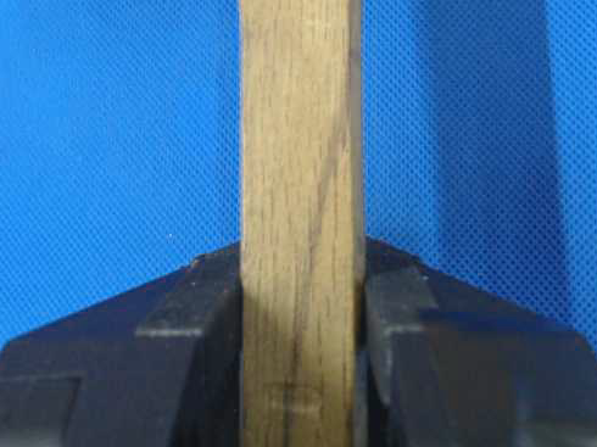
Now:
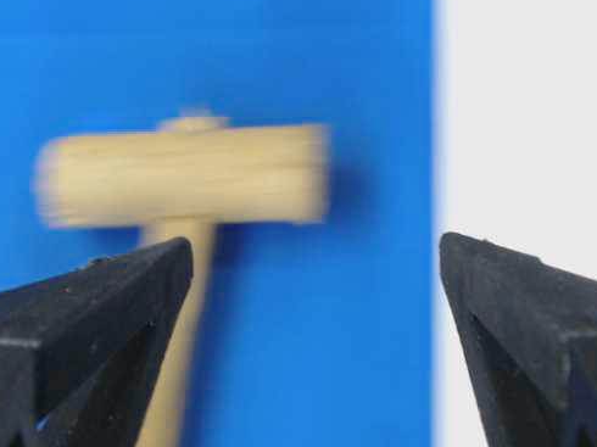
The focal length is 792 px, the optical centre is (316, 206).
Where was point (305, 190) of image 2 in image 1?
out of view
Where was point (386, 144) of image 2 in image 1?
out of view
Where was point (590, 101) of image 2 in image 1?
out of view
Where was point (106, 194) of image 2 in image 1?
out of view
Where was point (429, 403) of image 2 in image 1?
out of view
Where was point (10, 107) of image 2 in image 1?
out of view
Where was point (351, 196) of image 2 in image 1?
out of view
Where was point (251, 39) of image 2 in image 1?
out of view
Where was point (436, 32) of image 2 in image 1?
out of view
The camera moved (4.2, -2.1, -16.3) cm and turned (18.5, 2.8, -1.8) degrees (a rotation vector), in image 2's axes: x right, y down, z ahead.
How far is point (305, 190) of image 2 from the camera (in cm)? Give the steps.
Same point in image 1: out of view, so can't triangulate
Estimated depth: about 32.3 cm
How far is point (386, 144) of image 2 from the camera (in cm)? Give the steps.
Same point in image 1: out of view, so can't triangulate
Estimated depth: about 35.9 cm
